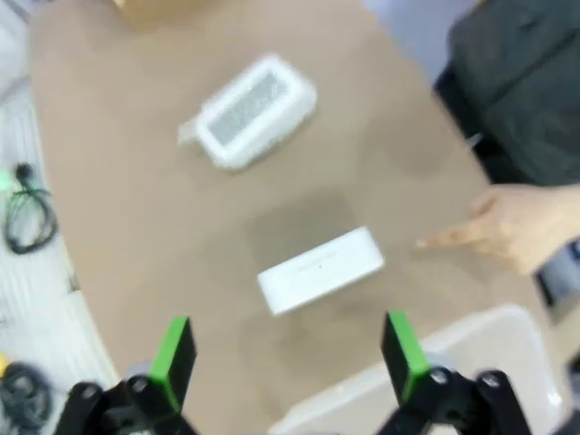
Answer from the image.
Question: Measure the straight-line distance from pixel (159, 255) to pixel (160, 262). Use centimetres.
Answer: Just about 0.9 centimetres.

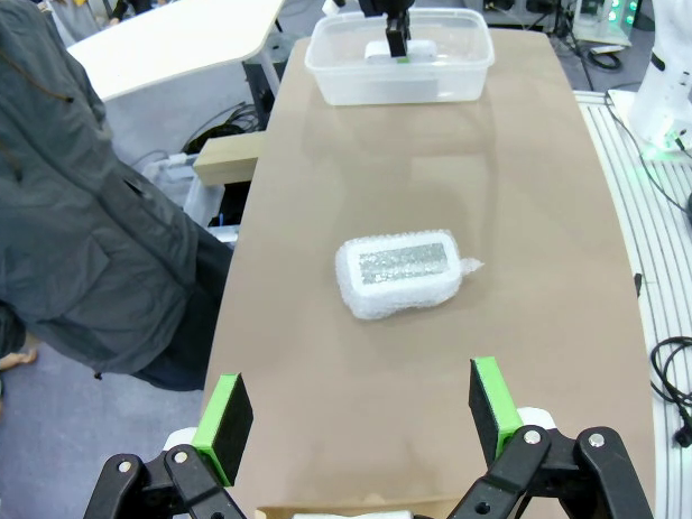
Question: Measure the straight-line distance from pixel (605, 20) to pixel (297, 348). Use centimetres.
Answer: Just about 278.9 centimetres.

